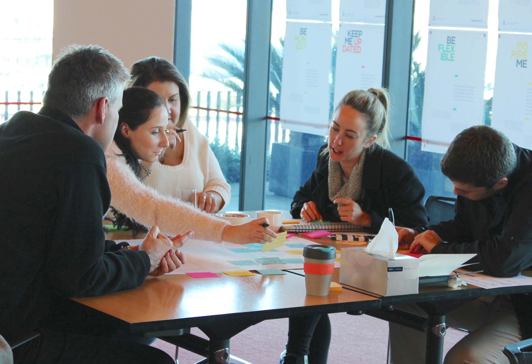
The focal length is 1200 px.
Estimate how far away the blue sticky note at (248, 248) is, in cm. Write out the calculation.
Opposite edges: (228, 249), (263, 247)
Real size ≈ 12.5 cm
Apparent size = √((263 - 228)² + (249 - 247)²) = 35 px
Depth = focal length × real size / apparent size = 1200 × 12.5 / 35 = 428.6 cm
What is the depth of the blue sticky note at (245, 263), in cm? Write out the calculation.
Opposite edges: (228, 262), (258, 263)
Real size ≈ 9.8 cm
Apparent size = √((258 - 228)² + (263 - 262)²) = 30 px
Depth = focal length × real size / apparent size = 1200 × 9.8 / 30 = 392.0 cm
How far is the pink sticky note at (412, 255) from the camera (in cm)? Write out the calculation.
Opposite edges: (404, 254), (423, 255)
Real size ≈ 6.9 cm
Apparent size = √((423 - 404)² + (255 - 254)²) = 19 px
Depth = focal length × real size / apparent size = 1200 × 6.9 / 19 = 435.8 cm
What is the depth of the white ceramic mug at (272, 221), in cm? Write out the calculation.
Opposite edges: (256, 217), (282, 218)
Real size ≈ 10.9 cm
Apparent size = √((282 - 256)² + (218 - 217)²) = 26 px
Depth = focal length × real size / apparent size = 1200 × 10.9 / 26 = 503.1 cm
